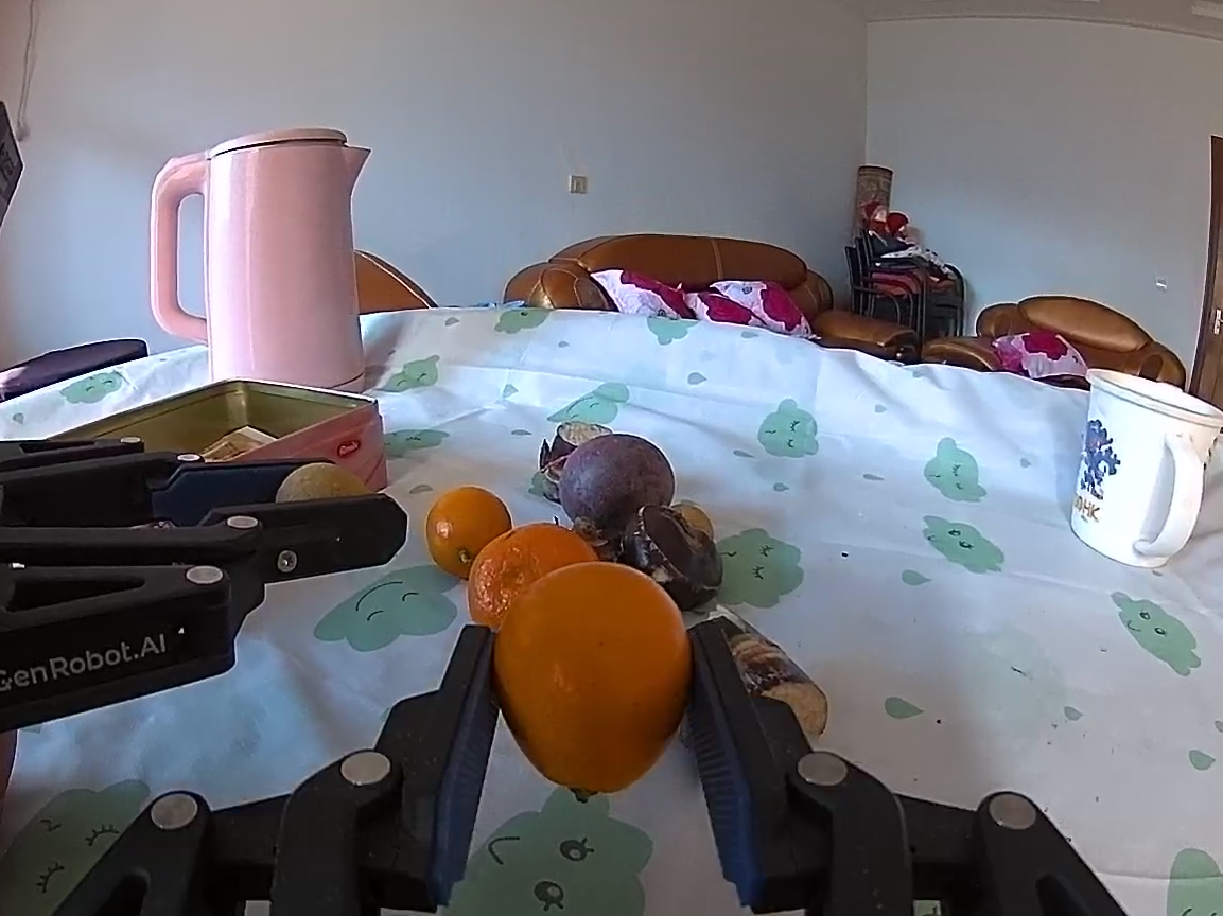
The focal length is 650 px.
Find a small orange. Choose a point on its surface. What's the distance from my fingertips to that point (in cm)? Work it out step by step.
Where the fingertips would meet: pixel (592, 655), depth ~ 12.9 cm
Small orange: pixel (464, 517), depth ~ 25.6 cm
Forward = object depth - fingertip depth = 25.6 - 12.9 = 12.7 cm
Right of the fingertips ~ -5.0 cm
Down from the fingertips ~ -2.0 cm
Straight-line distance = sqrt(forward**2 + right**2 + down**2) = sqrt(12.7**2 + (-5.0)**2 + (-2.0)**2) = 13.8 cm
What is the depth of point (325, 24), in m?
2.018
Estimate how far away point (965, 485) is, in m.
0.379
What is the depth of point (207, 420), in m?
0.382
